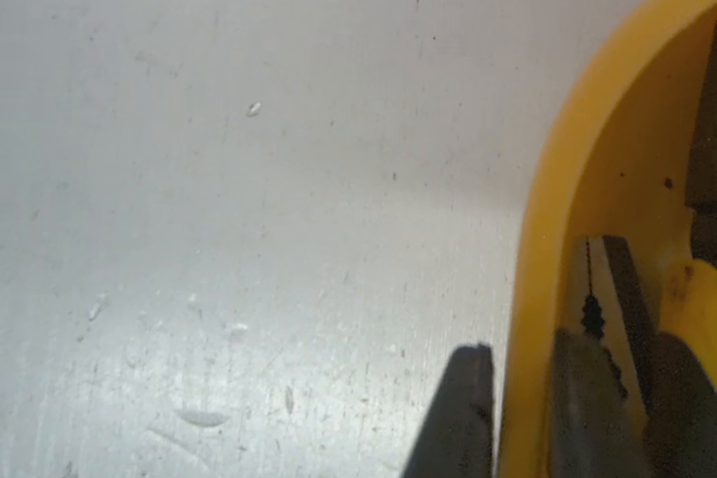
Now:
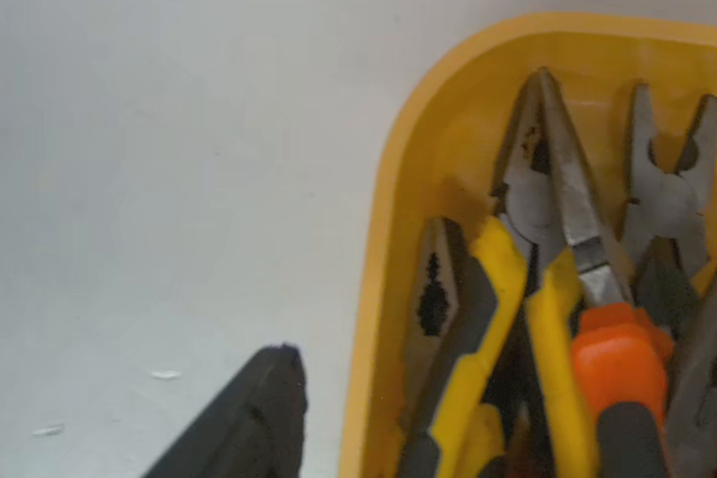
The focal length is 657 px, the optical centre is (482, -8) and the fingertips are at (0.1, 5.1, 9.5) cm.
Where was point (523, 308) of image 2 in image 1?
out of view
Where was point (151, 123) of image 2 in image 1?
[152, 69]
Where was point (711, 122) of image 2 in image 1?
out of view
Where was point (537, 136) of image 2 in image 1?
out of view
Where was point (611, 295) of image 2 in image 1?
out of view
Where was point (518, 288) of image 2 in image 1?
out of view
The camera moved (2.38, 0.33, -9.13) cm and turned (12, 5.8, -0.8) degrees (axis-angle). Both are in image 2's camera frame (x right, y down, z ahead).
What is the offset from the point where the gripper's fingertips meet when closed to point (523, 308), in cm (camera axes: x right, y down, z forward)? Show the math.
Same point in image 1: out of view, so can't triangulate
Depth by eye ≈ 18.4 cm
Right of the camera ≈ 1.1 cm
Down from the camera ≈ 8.3 cm
From the fingertips = (right, down, depth) - fingertips = (1.1, 8.3, 18.4) - (0.1, 5.1, 9.5) = (1.0, 3.2, 8.9) cm
Is that point where the fingertips would close? no
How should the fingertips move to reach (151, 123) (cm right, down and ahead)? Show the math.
Same point in image 1: (152, 69)
Lens distortion: small
With the camera's turn undone = (152, 69) rotated by (-12, -5.8, 0.8) degrees = (42, 218)
Shift in x = 42 - 151 = -109 px
Pixels from centre = 42 - 482 = -440 px
Depth = (focal length · move right - pixels from centre · move ahead) / shift = (657 · 2.38 - (-440) · (-9.13)) / (-109) = (1563.66 - 4017.2) / (-109) = -2453.54 / (-109) = 22.5 cm
Right of the camera ≈ -11.4 cm
Down from the camera ≈ 4.3 cm
From the fingertips = (right, down, depth) - fingertips = (-11.4, 4.3, 22.5) - (0.1, 5.1, 9.5) = (-11.5, -0.8, 13.0) cm
Is that point where the fingertips would close? no
